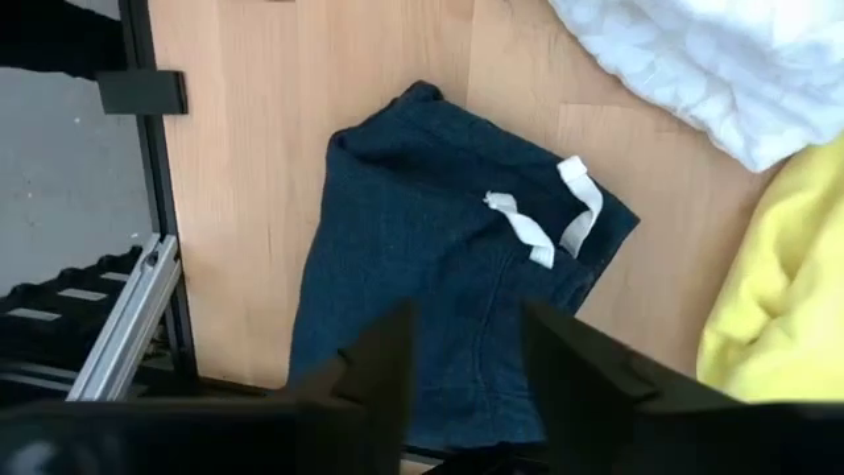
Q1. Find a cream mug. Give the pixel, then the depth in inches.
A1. I can't tell, because I don't see any cream mug.

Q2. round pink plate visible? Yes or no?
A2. no

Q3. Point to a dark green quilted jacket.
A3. I can't spot any dark green quilted jacket.

